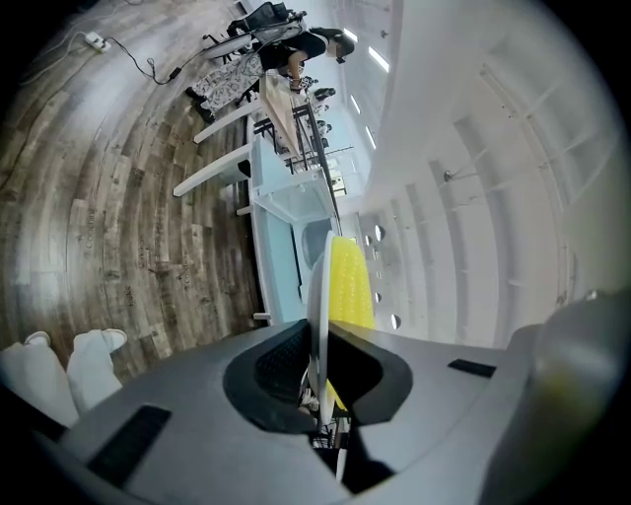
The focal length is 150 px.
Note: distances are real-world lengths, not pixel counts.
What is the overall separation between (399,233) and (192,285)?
6.845 m

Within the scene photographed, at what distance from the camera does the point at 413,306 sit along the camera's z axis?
4.881 m

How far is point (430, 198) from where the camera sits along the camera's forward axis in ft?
11.504

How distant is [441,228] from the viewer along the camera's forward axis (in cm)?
331.0

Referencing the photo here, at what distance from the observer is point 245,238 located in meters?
1.542

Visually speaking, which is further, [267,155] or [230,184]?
[230,184]

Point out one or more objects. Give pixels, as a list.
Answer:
- corn [351,286]
- plate [317,286]

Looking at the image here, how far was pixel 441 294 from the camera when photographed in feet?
11.826

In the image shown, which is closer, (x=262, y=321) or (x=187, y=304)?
(x=187, y=304)

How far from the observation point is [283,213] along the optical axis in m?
0.618

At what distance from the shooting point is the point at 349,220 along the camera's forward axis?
6.558 metres

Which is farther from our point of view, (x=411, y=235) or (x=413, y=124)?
(x=411, y=235)

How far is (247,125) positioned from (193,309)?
239.1 centimetres

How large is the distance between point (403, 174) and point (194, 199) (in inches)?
196.10

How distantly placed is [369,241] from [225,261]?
640.2 cm

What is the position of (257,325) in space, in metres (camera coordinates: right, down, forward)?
(-0.617, 0.823, 1.457)

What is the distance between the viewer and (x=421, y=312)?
14.965 feet

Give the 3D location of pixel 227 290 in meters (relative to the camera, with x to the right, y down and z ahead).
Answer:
(-0.763, 0.351, 1.168)
